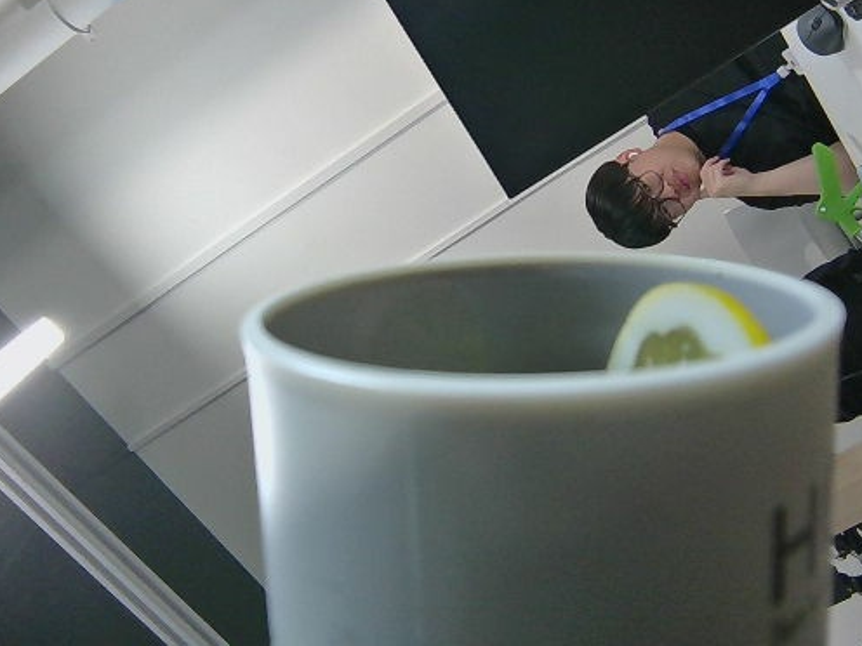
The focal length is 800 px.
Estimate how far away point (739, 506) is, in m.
0.092
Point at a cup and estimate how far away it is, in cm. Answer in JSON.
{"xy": [471, 488], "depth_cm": 8.6}
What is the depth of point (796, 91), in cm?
150.6
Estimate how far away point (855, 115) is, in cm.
126.6
